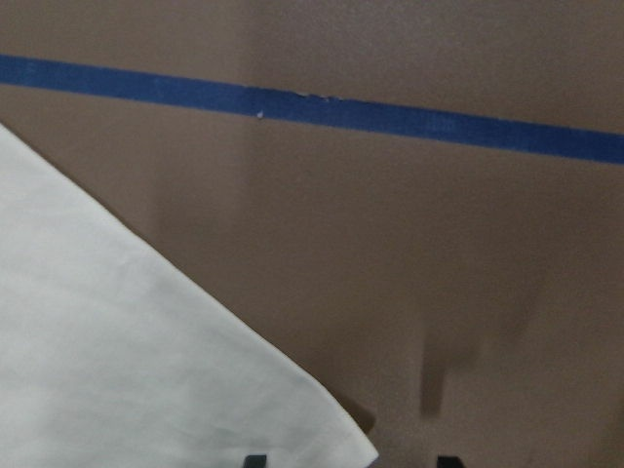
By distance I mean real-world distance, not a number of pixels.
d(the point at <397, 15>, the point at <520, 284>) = 105 mm
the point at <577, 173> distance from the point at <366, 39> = 88 mm
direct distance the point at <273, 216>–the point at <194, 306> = 45 mm
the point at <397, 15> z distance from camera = 152 mm
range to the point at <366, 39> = 154 mm
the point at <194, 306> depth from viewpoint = 170 mm
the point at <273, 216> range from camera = 166 mm
